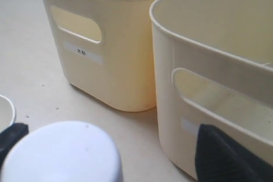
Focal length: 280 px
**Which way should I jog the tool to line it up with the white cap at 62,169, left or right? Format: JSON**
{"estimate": "left"}

